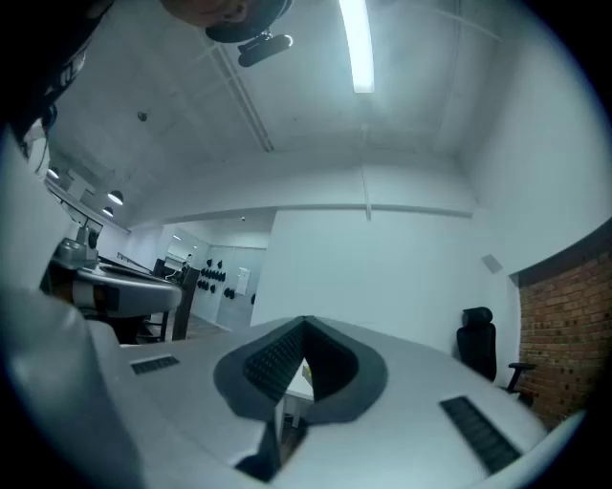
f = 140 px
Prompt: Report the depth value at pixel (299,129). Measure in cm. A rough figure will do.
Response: Around 185 cm.

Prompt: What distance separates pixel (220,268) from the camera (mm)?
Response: 3780 mm.

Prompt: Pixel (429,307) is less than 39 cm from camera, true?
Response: no

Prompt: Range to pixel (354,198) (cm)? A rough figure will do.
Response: Approximately 143 cm.

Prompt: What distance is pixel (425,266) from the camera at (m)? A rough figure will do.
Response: Maybe 1.04 m.

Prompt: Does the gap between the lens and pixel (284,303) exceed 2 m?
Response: no

